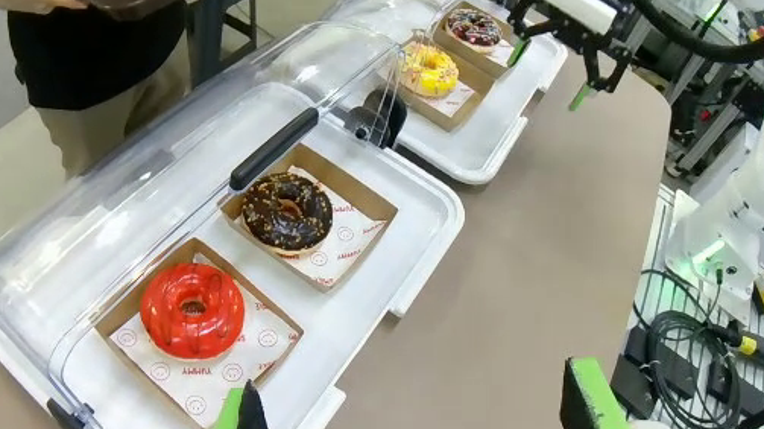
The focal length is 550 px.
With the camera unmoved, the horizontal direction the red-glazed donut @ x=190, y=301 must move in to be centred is right.
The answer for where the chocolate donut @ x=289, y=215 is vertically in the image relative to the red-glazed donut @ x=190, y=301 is up.
